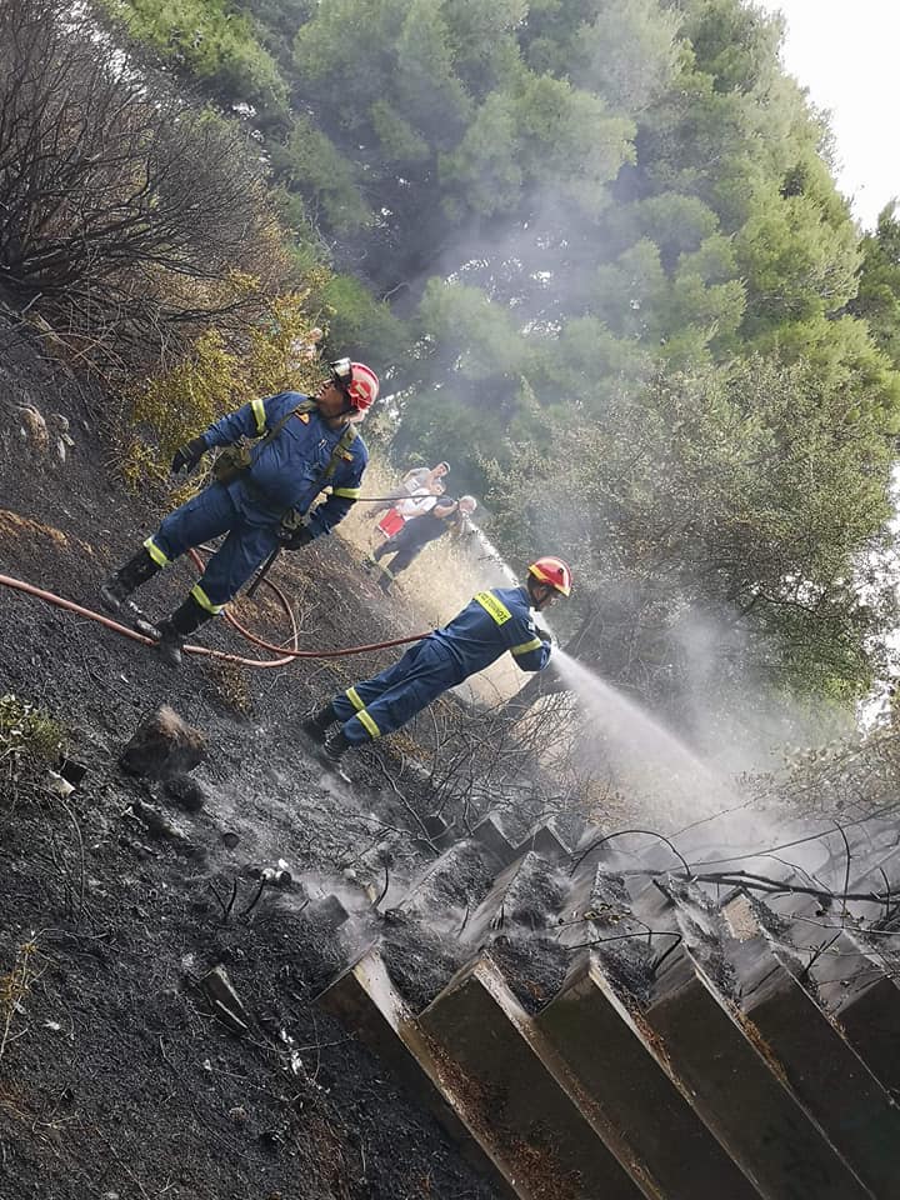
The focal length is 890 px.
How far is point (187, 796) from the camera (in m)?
3.84
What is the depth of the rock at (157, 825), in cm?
357.4
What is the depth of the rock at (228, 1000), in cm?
300.6
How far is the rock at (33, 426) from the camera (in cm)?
584.8
